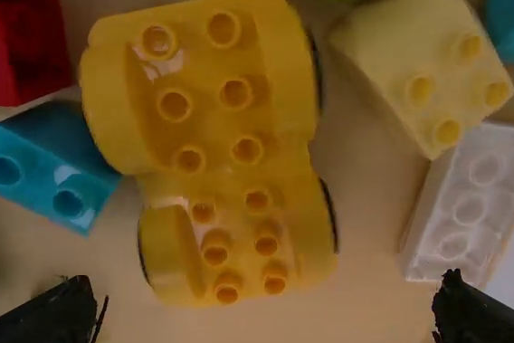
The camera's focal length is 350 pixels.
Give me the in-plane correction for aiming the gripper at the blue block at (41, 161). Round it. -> Left by 6 cm, up by 4 cm.
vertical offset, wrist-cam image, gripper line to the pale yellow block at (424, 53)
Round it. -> Up by 6 cm.
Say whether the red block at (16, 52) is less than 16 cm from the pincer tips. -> Yes.
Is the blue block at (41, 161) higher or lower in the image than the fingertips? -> Higher.
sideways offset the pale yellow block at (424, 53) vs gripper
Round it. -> Right by 4 cm.
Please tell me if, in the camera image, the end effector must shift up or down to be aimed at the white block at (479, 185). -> Up.
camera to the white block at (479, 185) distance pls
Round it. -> 12 cm.
